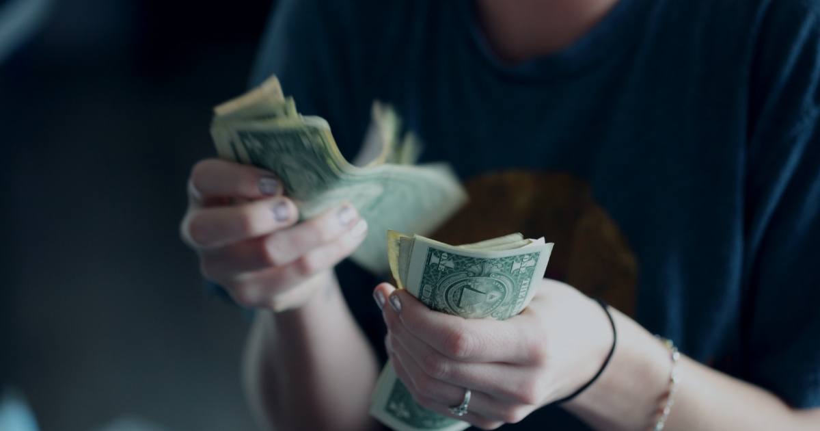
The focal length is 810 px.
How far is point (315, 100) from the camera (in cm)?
62.8
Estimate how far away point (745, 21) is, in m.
0.509
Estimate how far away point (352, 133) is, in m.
0.636
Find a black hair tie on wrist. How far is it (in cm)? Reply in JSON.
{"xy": [604, 362], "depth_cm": 43.5}
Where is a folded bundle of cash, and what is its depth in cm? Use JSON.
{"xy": [331, 175], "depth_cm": 40.8}
